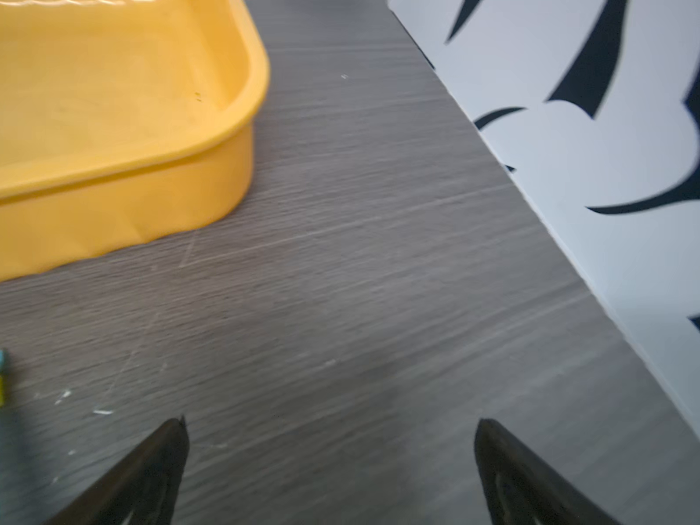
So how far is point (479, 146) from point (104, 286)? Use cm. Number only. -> 27.2
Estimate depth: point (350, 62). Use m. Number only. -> 0.271
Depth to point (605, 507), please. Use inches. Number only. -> 5.6
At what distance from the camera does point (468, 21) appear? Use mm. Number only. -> 324
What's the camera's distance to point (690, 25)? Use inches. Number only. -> 7.7
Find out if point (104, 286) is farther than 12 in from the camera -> no
